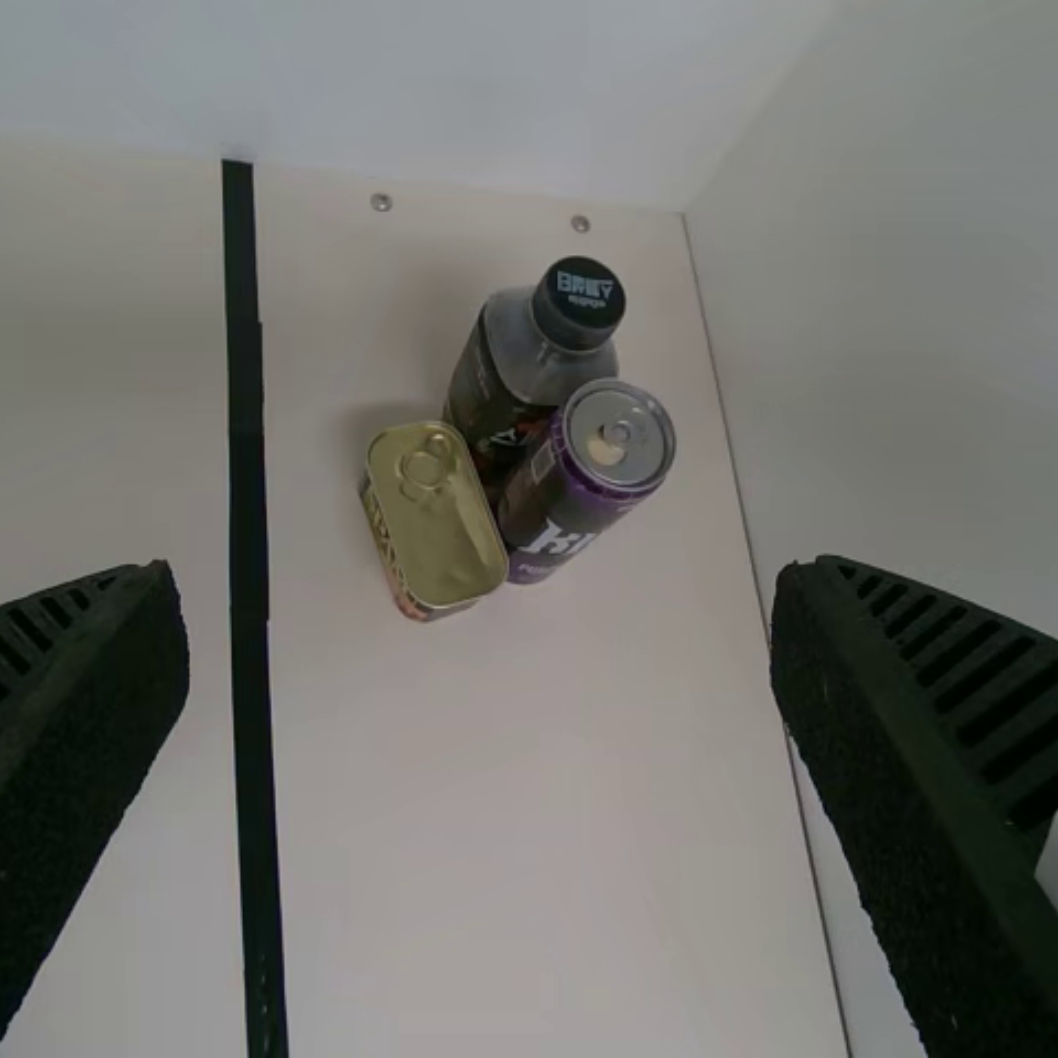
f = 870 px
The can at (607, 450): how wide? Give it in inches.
2.0
